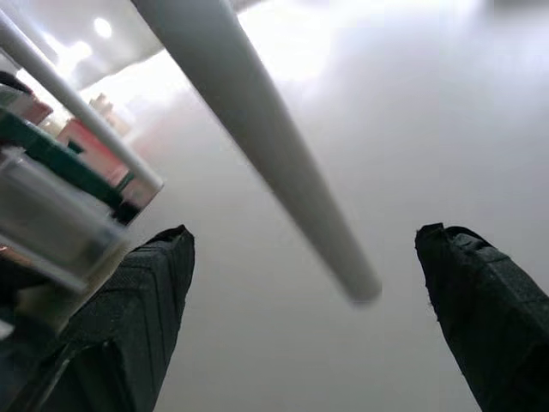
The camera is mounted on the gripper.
> Depth to the spot at x=163, y=182, please.
1: 34.1 inches
2: 69.4 inches
1
> Please report the distance between the lens and the spot at x=441, y=305.
1: 6.7 inches
2: 3.6 inches
2
> The spot at x=147, y=284 closer than 1.4 inches to the lens?
1: Yes
2: No
2
> what is distance of the spot at x=495, y=318 to the camera
1: 1.3 inches
2: 2.8 inches
2
> So how far away from us is the spot at x=452, y=341 in this picture?
1: 6.1 inches
2: 3.5 inches
3: 2.0 inches
4: 1.1 inches
2
